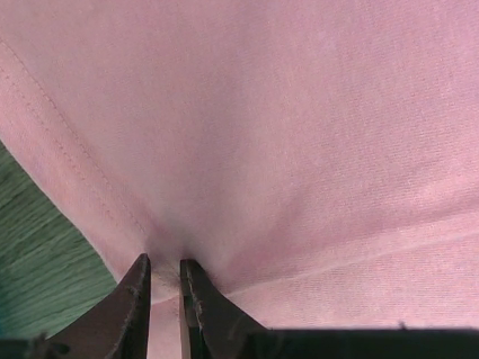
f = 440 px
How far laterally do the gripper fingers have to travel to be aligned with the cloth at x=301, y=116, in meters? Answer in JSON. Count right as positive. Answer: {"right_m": 0.037}
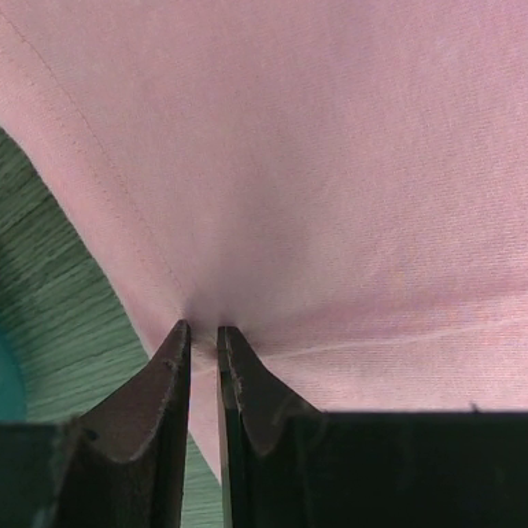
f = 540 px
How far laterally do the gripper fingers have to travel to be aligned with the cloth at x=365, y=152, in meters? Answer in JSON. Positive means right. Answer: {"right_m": 0.035}
